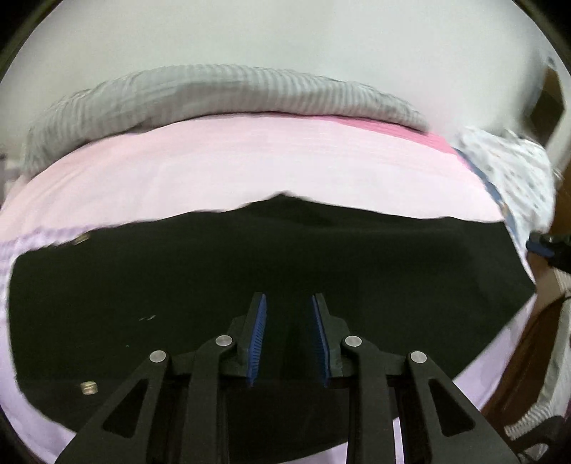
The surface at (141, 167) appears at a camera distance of 22.8 cm.
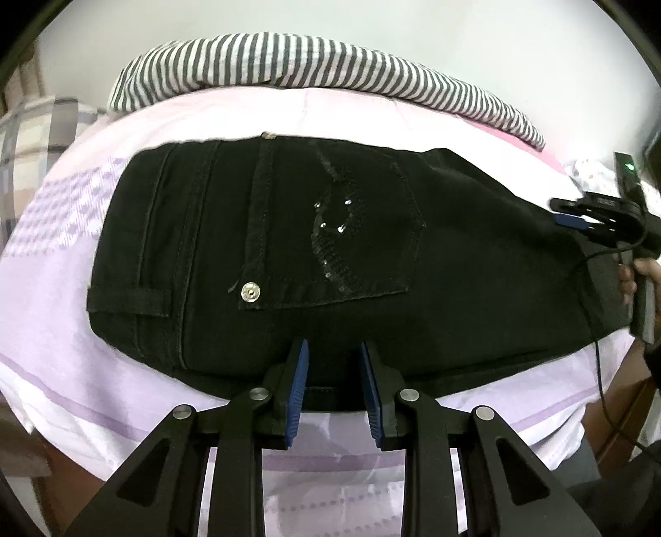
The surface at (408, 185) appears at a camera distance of 17.2 cm.
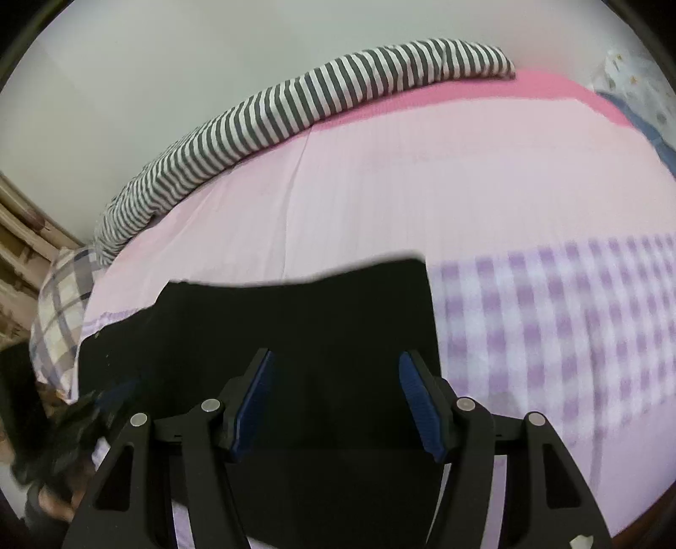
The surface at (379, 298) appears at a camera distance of 15.6 cm.
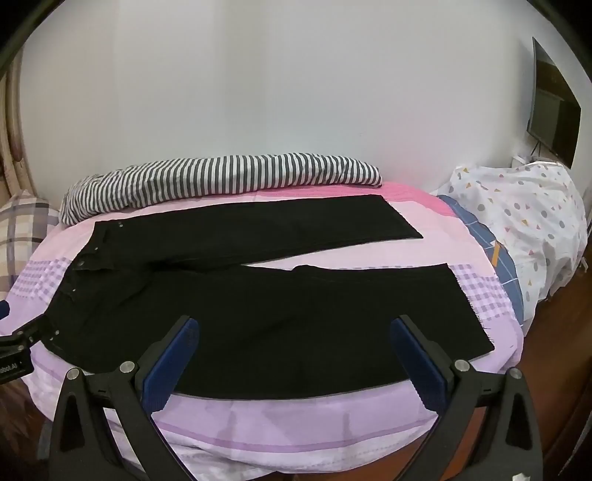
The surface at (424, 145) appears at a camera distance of 65.1 cm.
